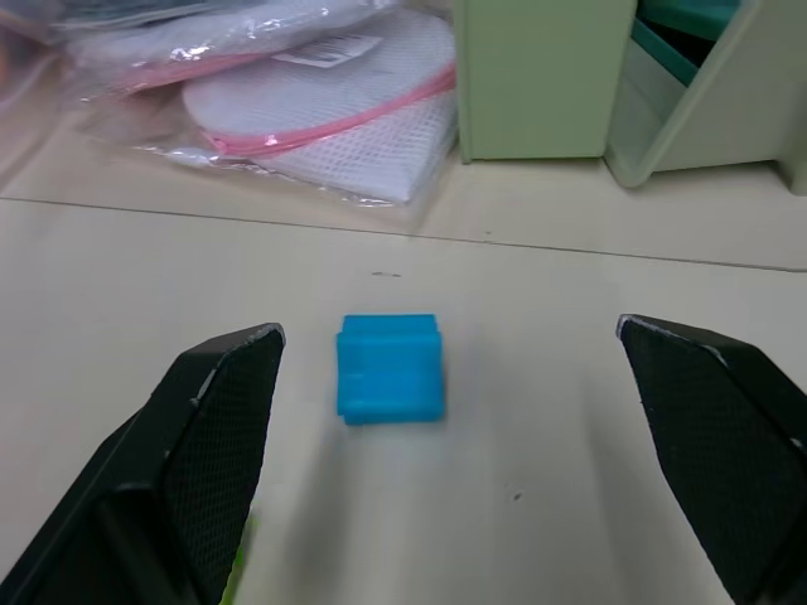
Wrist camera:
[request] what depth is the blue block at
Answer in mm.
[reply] Around 148 mm.
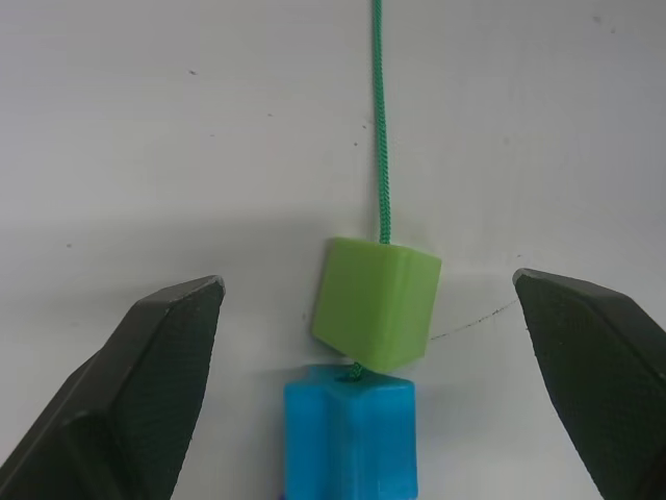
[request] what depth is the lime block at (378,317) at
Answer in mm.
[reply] Around 99 mm.
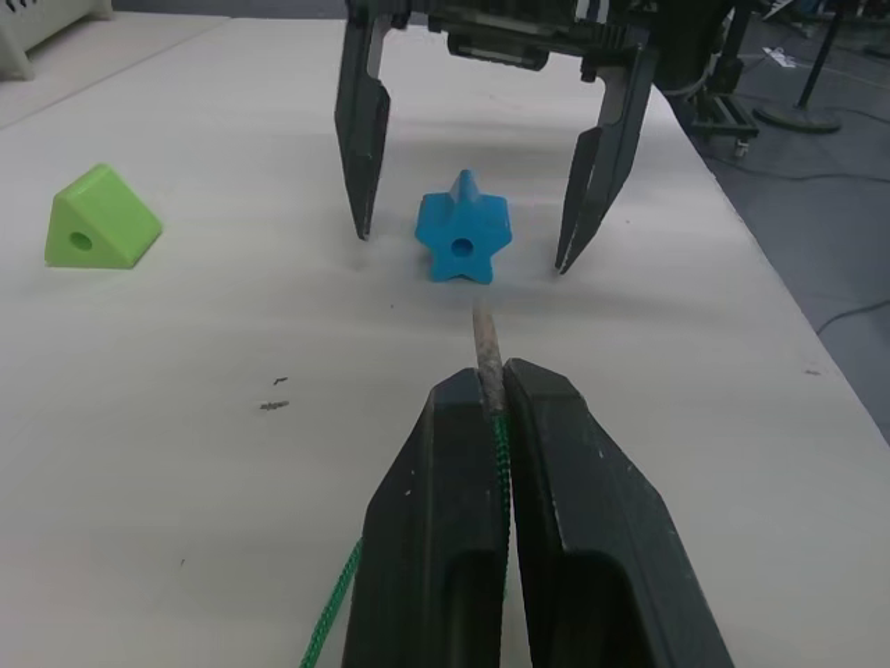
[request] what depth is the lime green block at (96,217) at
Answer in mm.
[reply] Around 190 mm.
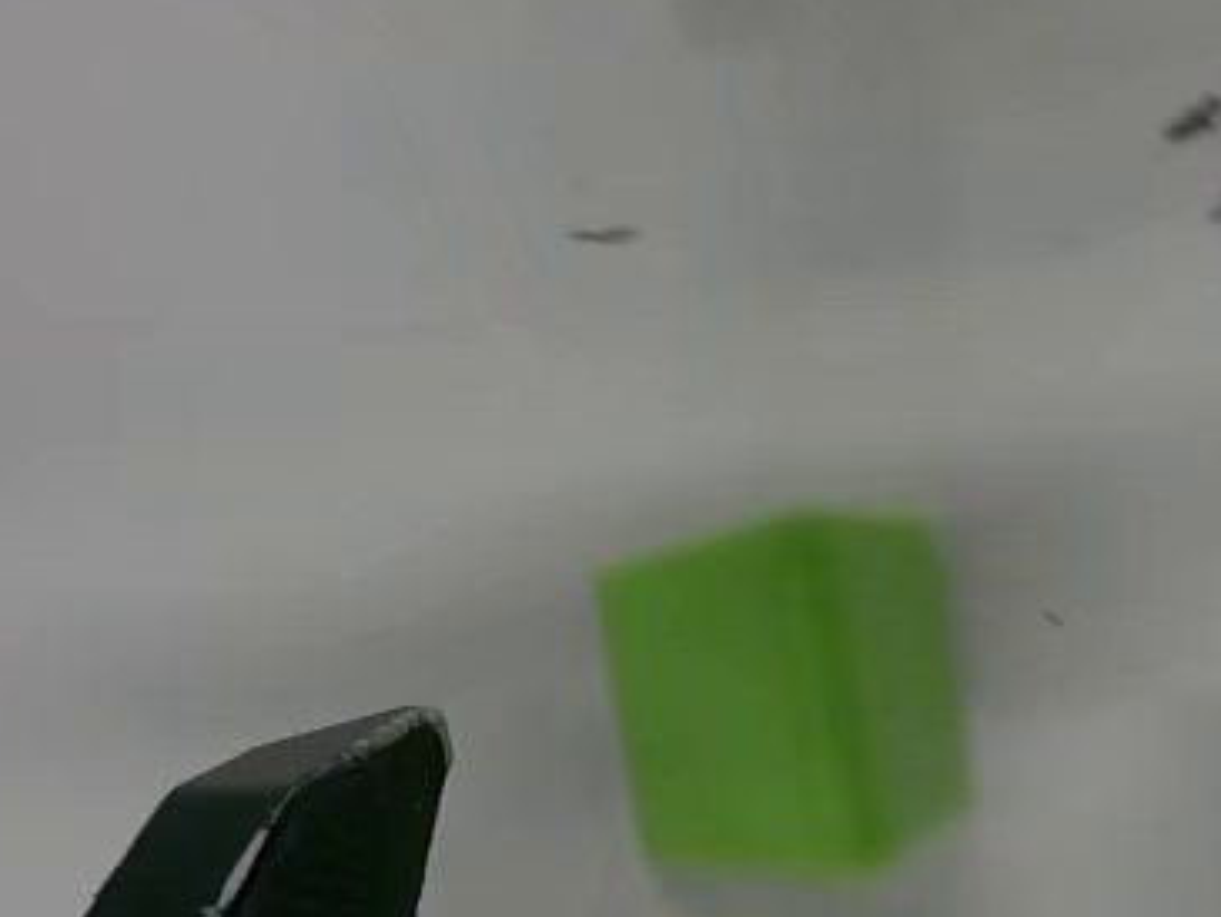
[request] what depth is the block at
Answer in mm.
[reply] Around 124 mm.
